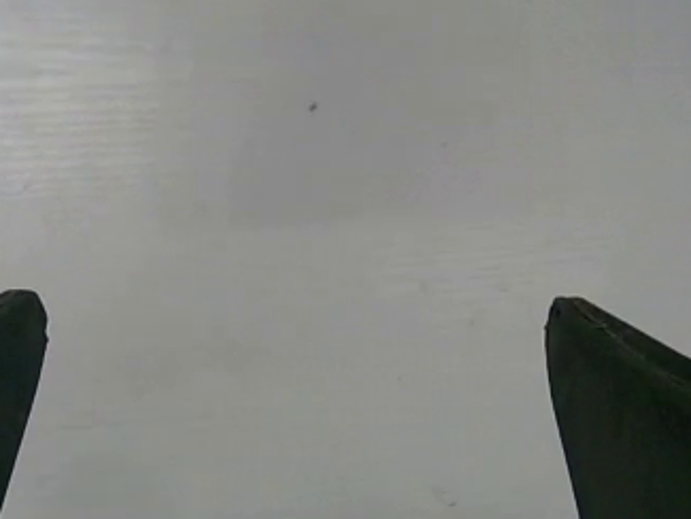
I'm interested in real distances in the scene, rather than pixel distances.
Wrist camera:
Measure how far pixel column 604, row 424 and pixel column 662, row 5 are from each other.
Answer:
Close to 12.4 inches.
Compute the depth of pixel column 647, row 471 in camera coordinates.
Answer:
Looks like 4.1 inches.
More than 2 inches between the camera and pixel column 604, row 424? Reply YES or NO.
Answer:
YES.
